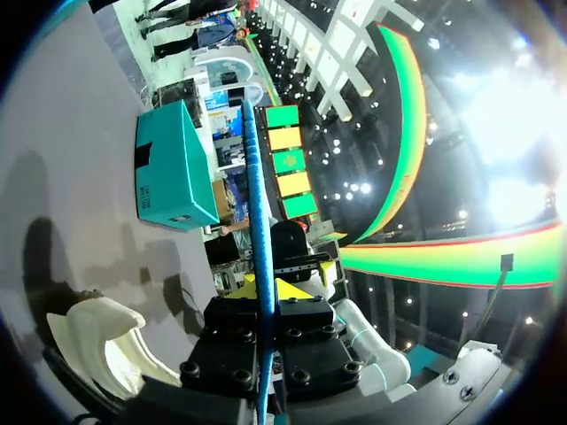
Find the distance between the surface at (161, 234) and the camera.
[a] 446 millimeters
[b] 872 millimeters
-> [a] 446 millimeters
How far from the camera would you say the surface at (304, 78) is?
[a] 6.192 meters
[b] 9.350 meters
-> [a] 6.192 meters
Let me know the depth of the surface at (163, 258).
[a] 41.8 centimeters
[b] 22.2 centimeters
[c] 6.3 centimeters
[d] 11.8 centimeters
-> [a] 41.8 centimeters
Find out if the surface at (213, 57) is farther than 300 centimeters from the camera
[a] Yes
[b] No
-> [a] Yes
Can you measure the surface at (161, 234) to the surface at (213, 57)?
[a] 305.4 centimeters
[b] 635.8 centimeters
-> [b] 635.8 centimeters
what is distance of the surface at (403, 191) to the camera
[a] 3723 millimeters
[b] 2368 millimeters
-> [a] 3723 millimeters
